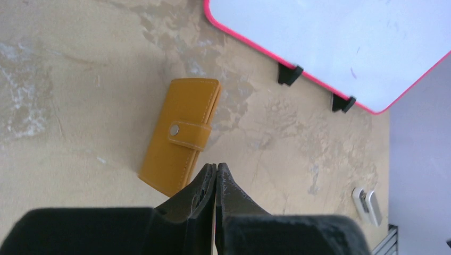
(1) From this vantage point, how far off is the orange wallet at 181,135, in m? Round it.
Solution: 0.20 m
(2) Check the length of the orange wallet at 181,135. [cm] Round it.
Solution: 11 cm
